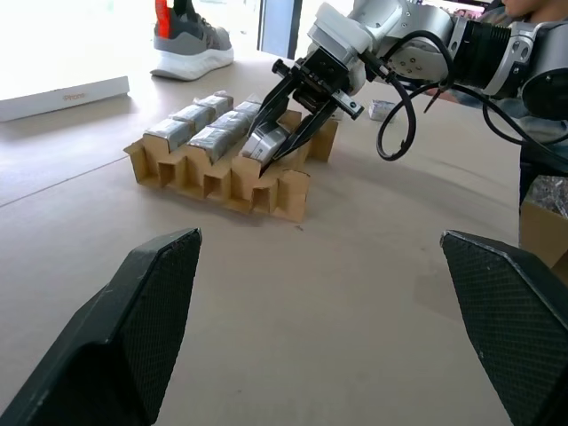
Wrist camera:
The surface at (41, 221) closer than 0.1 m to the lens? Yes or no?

No.

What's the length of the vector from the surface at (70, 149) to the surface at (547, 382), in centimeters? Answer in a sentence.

The distance separating the surface at (70, 149) and the surface at (547, 382) is roughly 40.5 cm.

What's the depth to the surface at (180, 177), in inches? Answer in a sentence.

The range from the camera to the surface at (180, 177) is 11.9 in.

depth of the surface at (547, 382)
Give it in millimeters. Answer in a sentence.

In this image, the depth of the surface at (547, 382) is roughly 62 mm.

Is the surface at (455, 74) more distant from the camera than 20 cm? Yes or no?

Yes.

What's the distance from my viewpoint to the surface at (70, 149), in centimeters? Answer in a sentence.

The surface at (70, 149) sits 35.3 cm from the camera.

